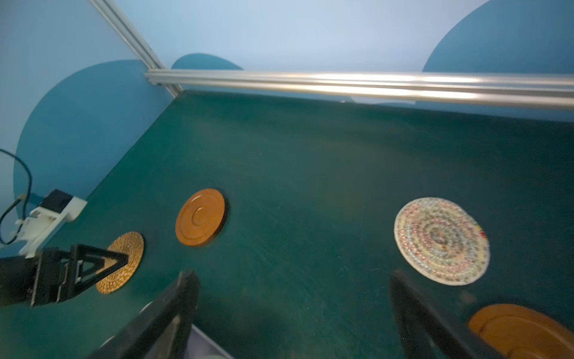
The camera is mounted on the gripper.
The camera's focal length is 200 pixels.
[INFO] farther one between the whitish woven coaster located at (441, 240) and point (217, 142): point (217, 142)
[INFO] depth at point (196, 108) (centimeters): 65.1
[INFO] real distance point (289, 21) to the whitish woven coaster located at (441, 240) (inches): 16.7
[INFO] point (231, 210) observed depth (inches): 15.7
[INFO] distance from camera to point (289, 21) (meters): 0.388
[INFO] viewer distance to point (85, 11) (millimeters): 521
